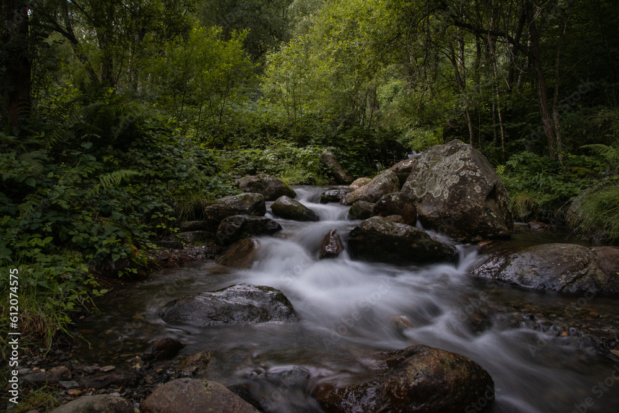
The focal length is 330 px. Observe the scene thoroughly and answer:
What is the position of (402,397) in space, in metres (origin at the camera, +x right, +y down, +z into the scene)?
(0.64, 1.32, 2.27)

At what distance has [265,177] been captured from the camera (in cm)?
907

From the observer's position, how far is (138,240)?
5.00 m

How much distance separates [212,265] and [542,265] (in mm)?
5121

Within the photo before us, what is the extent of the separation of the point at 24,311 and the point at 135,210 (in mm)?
2977

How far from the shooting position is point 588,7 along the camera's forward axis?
31.0 feet

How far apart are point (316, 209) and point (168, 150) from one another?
142 inches

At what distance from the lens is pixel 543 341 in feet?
11.5

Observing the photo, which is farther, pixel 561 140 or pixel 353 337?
pixel 561 140

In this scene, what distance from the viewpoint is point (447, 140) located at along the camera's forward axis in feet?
44.8

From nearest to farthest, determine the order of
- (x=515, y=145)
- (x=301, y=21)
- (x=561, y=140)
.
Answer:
(x=561, y=140)
(x=515, y=145)
(x=301, y=21)

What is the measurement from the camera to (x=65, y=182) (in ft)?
13.5

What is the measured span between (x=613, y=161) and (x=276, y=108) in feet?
35.9

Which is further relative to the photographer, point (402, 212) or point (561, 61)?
point (561, 61)

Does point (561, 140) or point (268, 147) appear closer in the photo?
point (561, 140)

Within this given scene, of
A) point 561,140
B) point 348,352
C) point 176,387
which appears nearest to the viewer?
point 176,387

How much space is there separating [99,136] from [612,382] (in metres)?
6.80

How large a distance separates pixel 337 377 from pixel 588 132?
32.3 ft

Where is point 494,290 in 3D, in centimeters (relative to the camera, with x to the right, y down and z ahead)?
(267, 120, 474)

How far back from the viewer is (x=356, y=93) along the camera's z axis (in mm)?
14258

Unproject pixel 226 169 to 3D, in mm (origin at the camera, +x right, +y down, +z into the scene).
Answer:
(-2325, -1045, 9266)

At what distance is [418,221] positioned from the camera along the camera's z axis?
710cm

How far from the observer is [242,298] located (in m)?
3.98
